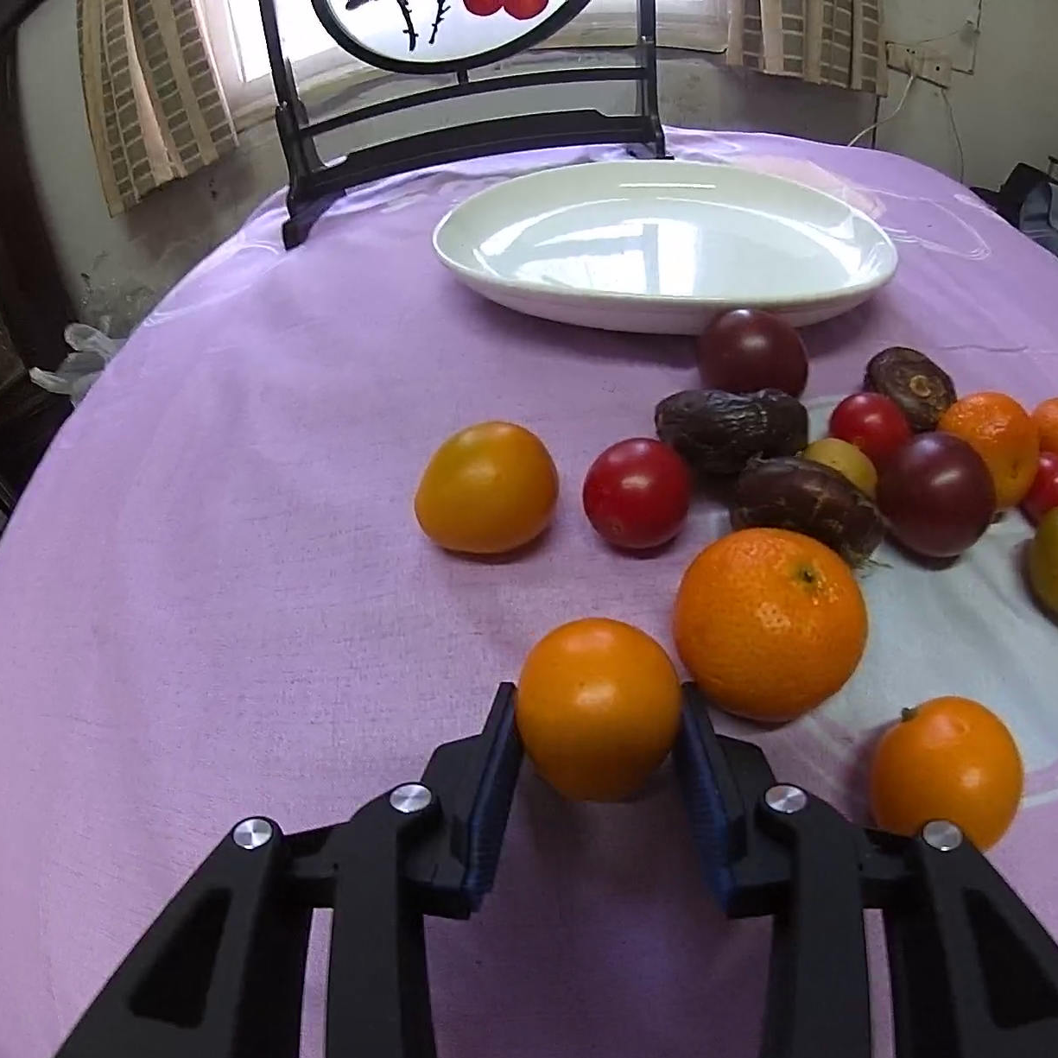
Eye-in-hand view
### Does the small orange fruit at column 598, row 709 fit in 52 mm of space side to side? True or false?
True.

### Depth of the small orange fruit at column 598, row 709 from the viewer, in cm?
The depth is 9.7 cm.

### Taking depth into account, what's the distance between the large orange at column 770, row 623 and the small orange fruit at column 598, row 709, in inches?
They're about 1.5 in apart.

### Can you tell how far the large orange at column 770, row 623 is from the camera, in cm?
Roughly 10.1 cm.

